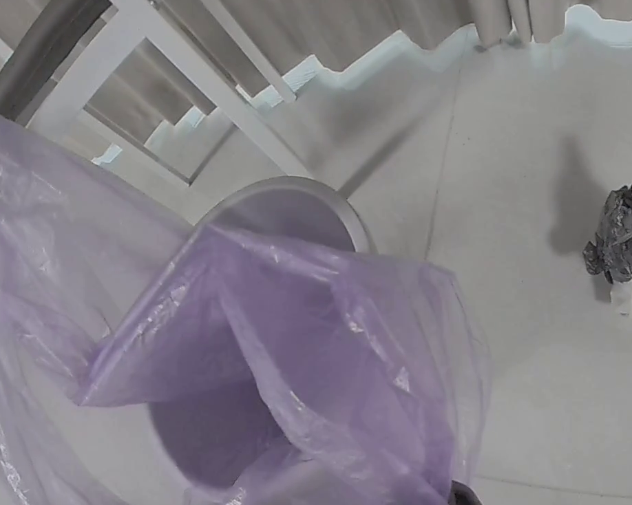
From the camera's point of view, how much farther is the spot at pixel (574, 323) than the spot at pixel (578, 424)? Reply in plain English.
Depth difference is 1.8 inches.
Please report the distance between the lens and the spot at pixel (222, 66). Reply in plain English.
I'd say 33.6 inches.
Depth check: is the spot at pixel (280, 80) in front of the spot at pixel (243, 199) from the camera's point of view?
no
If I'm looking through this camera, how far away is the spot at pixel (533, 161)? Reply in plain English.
Maybe 16.4 inches.
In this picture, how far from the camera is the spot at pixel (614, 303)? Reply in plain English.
It's 10.6 inches away.
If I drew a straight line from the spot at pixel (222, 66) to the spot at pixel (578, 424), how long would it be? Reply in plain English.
Around 38.9 inches, point to point.
